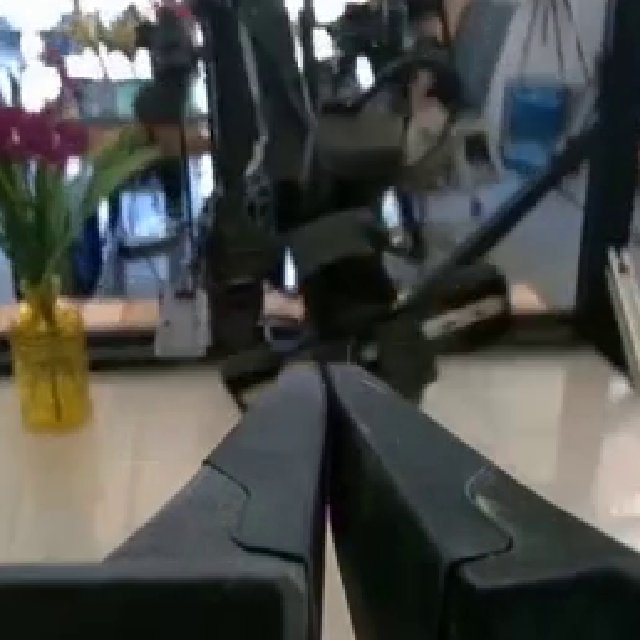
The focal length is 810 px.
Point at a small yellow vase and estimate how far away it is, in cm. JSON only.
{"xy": [48, 338], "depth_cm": 67.4}
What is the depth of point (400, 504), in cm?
6.9
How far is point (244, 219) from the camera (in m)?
0.732
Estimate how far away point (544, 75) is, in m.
4.604
